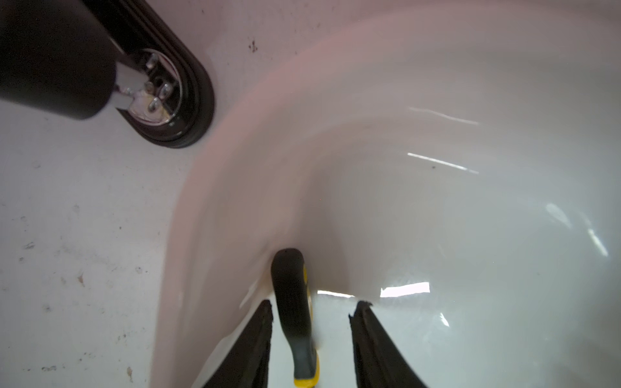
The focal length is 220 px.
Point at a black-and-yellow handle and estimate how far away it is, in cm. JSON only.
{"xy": [289, 279], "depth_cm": 9.3}
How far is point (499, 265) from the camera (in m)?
0.097
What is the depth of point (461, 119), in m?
0.089
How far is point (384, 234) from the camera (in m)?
0.102
